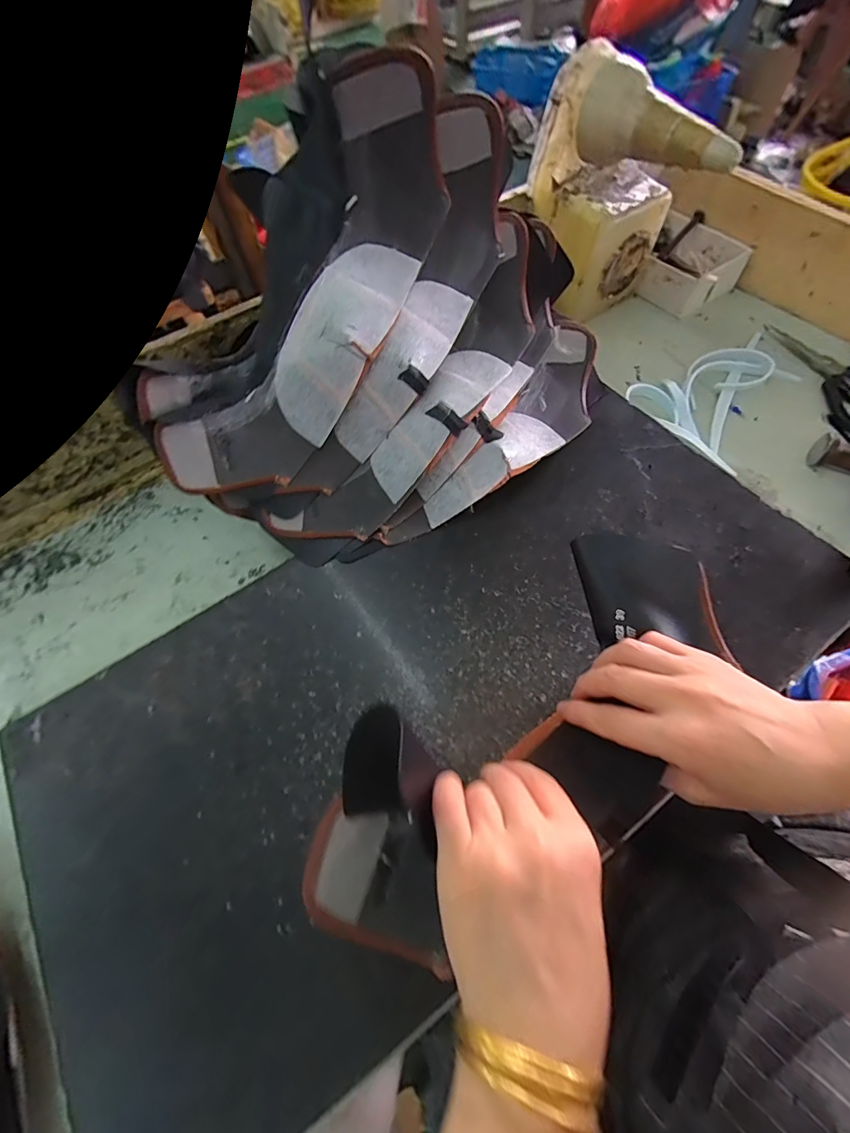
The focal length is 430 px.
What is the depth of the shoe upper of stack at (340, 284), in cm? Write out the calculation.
Endpoints: (424, 58), (206, 494)
Real size ≈ 33.9 cm
Apparent size = sqrt((424 - 206)^2 + (494 - 58)^2) = 487 px
Depth = focal length * real size / apparent size = 430 * 33.9 / 487 = 29.9 cm
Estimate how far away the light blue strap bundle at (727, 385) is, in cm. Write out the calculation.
Endpoints: (625, 396), (737, 475)
Real size ≈ 14.2 cm
Apparent size = sqrt((737 - 625)^2 + (475 - 396)^2) = 137 px
Depth = focal length * real size / apparent size = 430 * 14.2 / 137 = 44.6 cm
